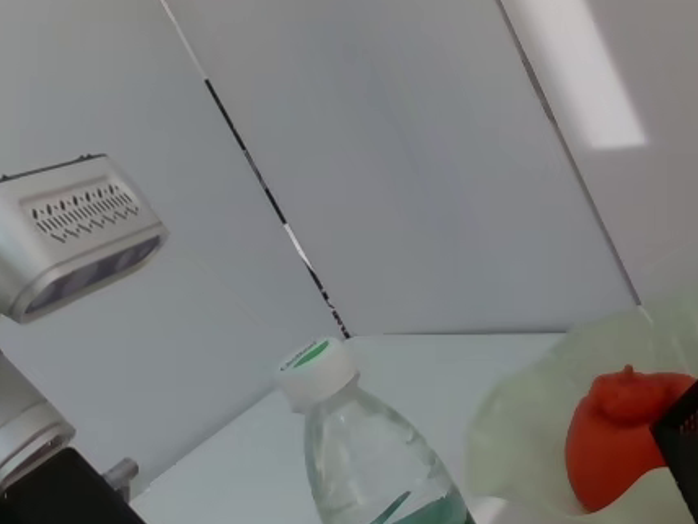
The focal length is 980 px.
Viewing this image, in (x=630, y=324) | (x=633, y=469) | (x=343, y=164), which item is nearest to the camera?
(x=633, y=469)

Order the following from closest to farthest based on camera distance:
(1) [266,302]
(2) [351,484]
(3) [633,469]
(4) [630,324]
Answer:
(2) [351,484]
(3) [633,469]
(4) [630,324]
(1) [266,302]

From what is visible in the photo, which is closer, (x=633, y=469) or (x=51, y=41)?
(x=633, y=469)

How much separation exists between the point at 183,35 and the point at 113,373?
33.7 centimetres

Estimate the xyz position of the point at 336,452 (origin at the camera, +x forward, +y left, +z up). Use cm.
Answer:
(41.1, 0.5, -8.0)

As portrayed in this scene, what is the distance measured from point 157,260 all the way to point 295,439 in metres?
0.24

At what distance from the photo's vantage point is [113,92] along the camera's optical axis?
939 mm

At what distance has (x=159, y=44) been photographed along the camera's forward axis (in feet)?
3.15

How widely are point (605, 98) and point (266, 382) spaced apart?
0.50 metres

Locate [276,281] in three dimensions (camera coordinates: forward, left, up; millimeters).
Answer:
(1019, 75, -20)

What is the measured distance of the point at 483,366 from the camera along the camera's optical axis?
796 millimetres

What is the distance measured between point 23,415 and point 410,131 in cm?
48.9

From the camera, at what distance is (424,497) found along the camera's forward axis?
1.355ft

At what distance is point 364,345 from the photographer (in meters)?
0.99

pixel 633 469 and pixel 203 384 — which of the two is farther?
pixel 203 384

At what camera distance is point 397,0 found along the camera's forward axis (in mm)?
730

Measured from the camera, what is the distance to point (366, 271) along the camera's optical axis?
3.142 ft

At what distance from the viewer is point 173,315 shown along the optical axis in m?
0.96

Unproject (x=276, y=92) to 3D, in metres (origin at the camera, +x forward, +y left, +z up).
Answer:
(0.908, 0.066, 0.155)

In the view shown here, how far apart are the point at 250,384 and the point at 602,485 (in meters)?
0.56

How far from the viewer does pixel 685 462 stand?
363 millimetres

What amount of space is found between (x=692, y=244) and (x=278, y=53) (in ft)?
1.31

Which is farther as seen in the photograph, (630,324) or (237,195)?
(237,195)
